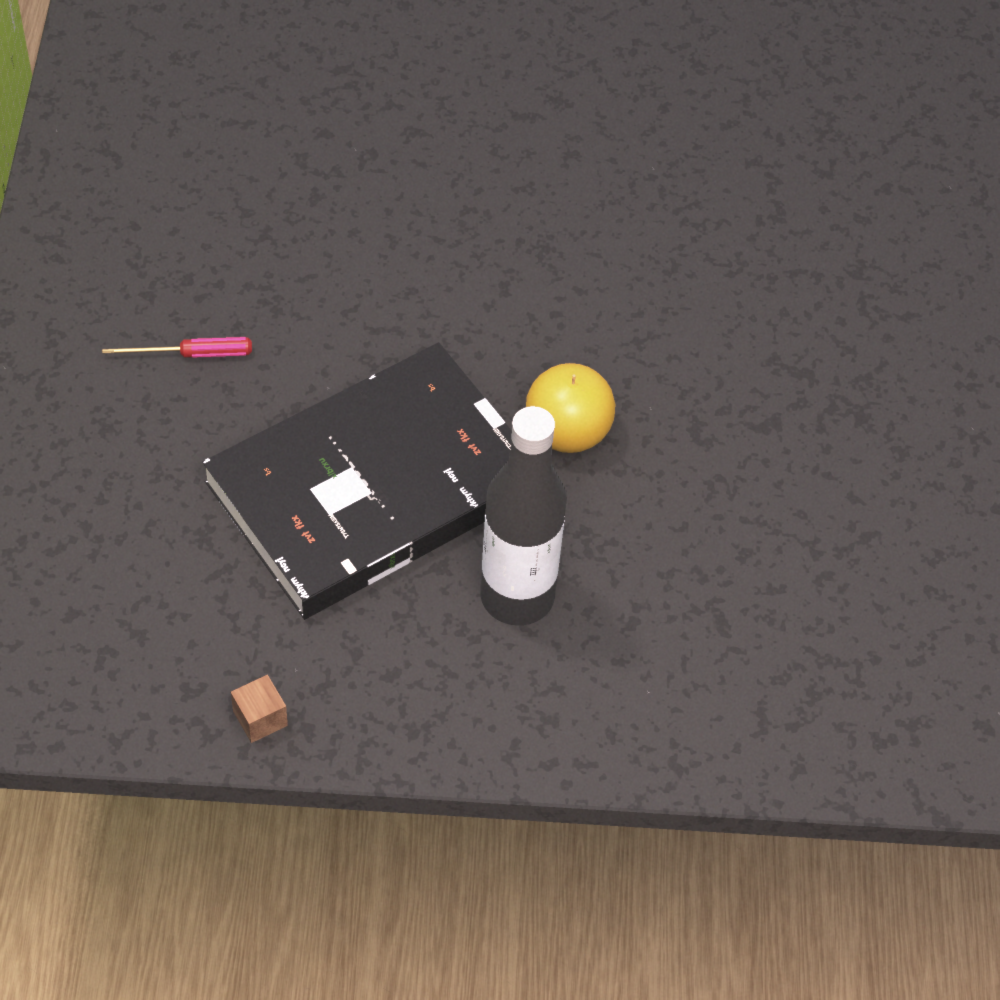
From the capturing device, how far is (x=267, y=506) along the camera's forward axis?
5.693 feet

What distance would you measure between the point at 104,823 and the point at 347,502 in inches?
28.76

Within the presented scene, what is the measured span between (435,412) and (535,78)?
0.427m

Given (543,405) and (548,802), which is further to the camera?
(543,405)

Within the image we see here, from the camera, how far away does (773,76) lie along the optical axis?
6.788 ft

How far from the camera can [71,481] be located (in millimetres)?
1775

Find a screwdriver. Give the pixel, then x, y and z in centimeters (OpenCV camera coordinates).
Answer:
(201,347), at (-25.3, -12.9, 183.9)

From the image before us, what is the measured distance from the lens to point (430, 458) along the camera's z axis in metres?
1.768

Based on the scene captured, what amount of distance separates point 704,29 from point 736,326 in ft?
1.203

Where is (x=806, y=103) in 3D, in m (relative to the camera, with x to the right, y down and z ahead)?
(0.290, -0.375, 2.051)

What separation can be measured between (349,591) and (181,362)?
27.5 cm

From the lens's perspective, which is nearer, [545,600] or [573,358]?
[545,600]

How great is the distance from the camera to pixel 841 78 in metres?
2.071

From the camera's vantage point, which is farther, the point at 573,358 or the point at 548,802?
the point at 573,358

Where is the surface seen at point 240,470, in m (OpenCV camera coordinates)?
(-0.210, -0.024, 1.754)

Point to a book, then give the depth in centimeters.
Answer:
(364, 478), 175.4 centimeters

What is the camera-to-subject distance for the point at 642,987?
7.332 ft

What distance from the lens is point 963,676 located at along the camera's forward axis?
1.708 metres

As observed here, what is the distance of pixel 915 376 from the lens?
1873mm
